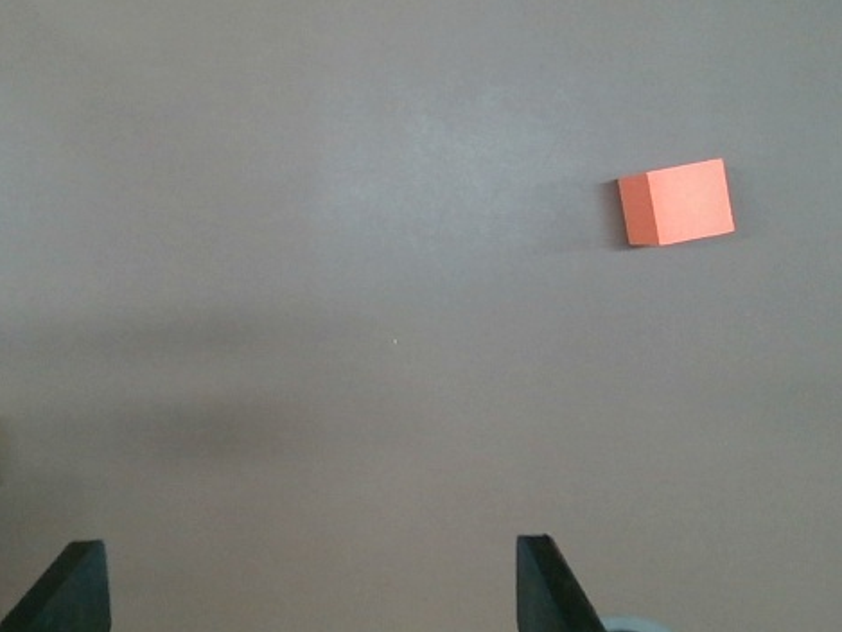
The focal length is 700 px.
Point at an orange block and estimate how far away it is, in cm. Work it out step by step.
Pixel: (672, 205)
Endpoints: (669, 167), (683, 241)
Size in the image = sqrt((683 - 669)**2 + (241 - 167)**2) = 75 px
Real size ~ 5.9 cm
Distance = focal length * real size / size in the image = 700 * 5.9 / 75 = 55.1 cm
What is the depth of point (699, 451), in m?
0.61
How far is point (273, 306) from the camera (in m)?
0.60
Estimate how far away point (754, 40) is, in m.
0.59
